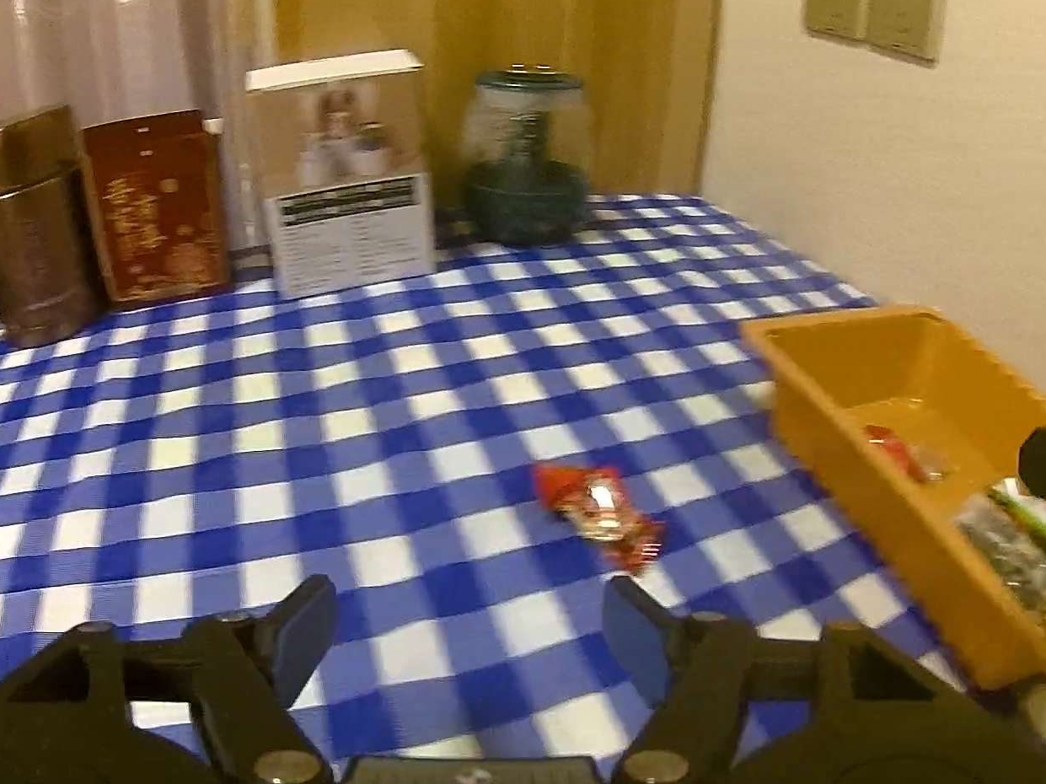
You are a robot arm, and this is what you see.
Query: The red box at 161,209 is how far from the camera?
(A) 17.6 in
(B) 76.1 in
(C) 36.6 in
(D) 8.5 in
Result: A
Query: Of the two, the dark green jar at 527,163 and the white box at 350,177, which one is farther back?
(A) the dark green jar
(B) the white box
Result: A
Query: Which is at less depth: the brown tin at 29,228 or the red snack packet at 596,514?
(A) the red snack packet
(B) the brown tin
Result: A
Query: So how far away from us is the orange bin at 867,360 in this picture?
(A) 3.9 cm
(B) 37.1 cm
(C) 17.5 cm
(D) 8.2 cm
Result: B
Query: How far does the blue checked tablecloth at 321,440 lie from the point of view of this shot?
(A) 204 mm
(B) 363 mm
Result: B
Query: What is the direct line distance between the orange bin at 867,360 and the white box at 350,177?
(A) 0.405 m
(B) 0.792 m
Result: A
